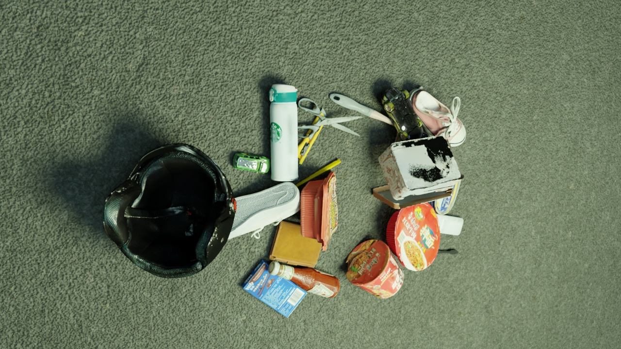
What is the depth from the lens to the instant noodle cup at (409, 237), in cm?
122.0
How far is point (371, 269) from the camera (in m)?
1.142
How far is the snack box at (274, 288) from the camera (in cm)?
115.2
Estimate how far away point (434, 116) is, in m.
1.138
